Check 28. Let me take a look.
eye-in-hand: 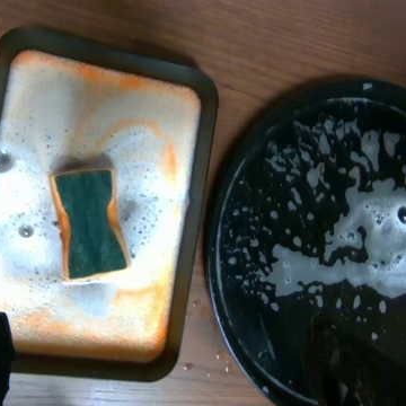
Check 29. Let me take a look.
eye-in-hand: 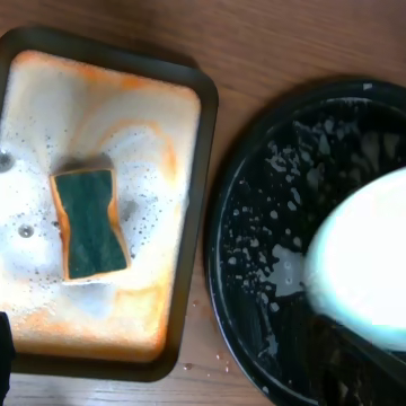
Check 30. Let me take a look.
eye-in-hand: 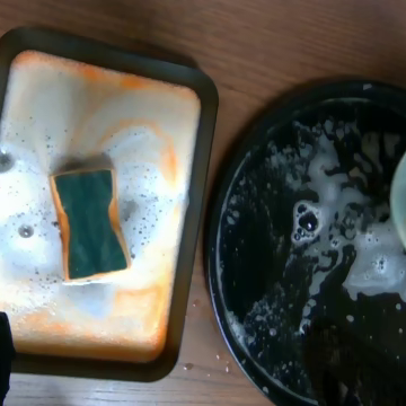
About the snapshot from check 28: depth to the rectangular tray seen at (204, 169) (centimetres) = 34.9
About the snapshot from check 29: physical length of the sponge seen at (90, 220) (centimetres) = 10.2
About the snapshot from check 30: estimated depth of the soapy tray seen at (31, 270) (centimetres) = 31.3
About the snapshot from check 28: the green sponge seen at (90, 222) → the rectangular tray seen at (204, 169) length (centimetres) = 12.0
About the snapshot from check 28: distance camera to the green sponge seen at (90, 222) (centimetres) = 30.3
